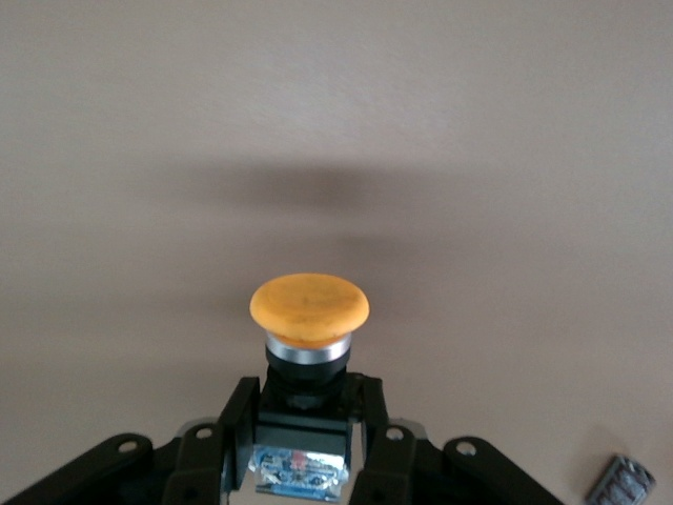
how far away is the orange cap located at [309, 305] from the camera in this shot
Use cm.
approx. 14.5 cm
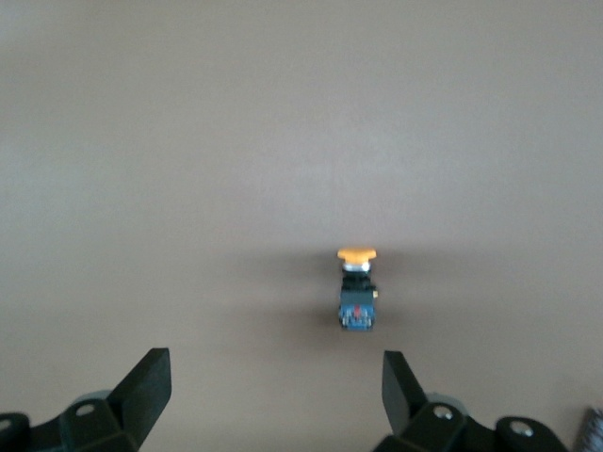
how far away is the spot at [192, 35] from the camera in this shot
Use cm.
approx. 39.7 cm
